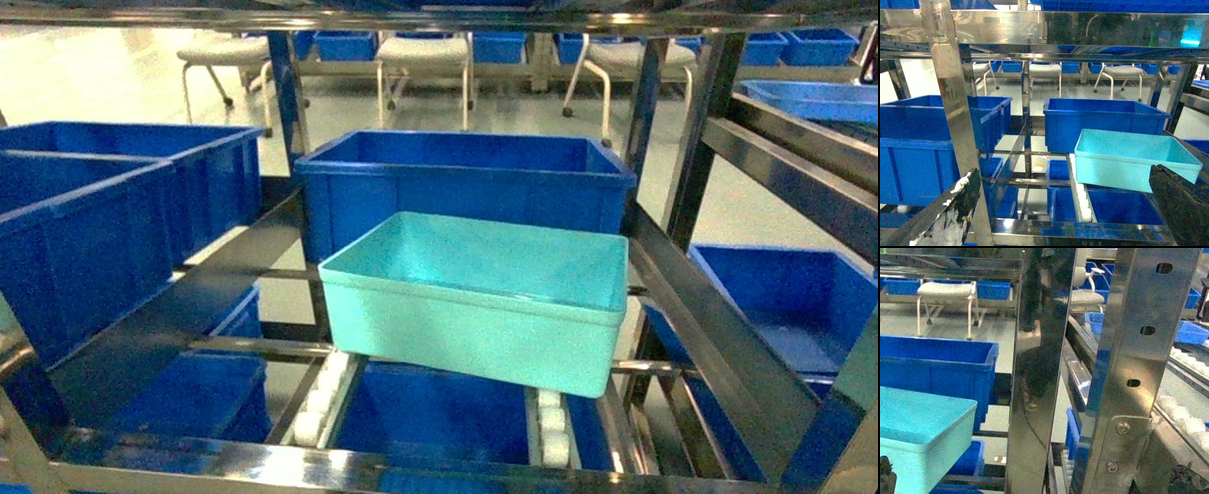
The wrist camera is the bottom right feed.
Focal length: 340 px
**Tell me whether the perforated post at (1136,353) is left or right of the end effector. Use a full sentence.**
To reach the perforated post at (1136,353), the hand has to go right.

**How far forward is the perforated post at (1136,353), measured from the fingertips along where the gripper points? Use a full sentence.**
The gripper's remaining advance to be level with the perforated post at (1136,353) is 19.1 cm.

